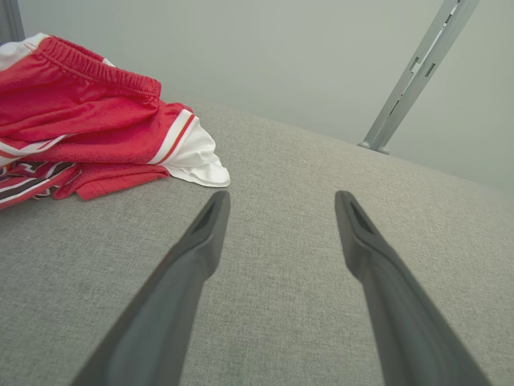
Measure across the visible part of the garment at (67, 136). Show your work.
Actual size ≈ 12.2 cm
Edge pixels: (49, 35), (78, 195)
Apparent size = √((78 - 49)² + (195 - 35)²) = 163 px
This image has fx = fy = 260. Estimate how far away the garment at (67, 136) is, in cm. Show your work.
Distance = focal length × actual size / apparent size = 260 × 12.2 / 163 = 19.5 cm
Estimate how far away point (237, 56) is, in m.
0.661
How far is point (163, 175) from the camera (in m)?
0.255
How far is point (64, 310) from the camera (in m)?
0.161
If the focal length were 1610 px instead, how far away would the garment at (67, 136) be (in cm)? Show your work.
Distance = focal length × actual size / apparent size = 1610 × 12.2 / 163 = 120.5 cm
